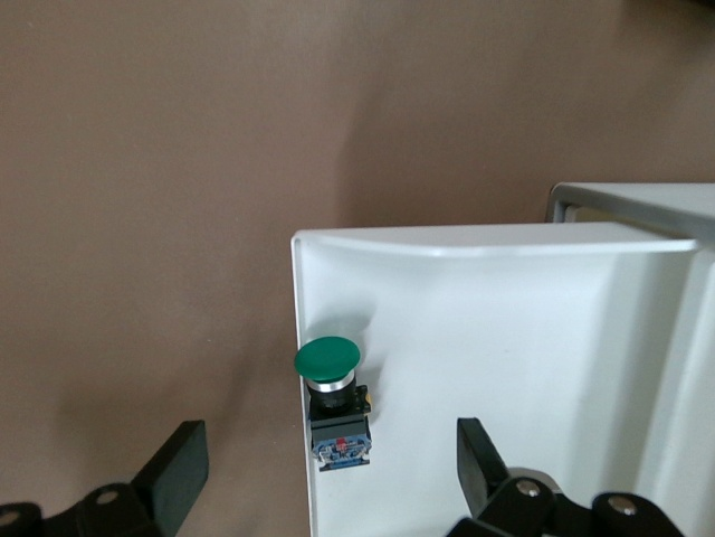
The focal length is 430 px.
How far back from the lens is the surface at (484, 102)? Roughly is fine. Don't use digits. Thirty-one centimetres.
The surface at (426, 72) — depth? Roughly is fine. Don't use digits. Thirty centimetres.
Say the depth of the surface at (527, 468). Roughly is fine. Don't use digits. Thirty-two centimetres.
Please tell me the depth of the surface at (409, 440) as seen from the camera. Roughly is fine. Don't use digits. Thirty centimetres.
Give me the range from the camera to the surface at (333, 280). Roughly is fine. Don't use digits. Twenty-six centimetres.
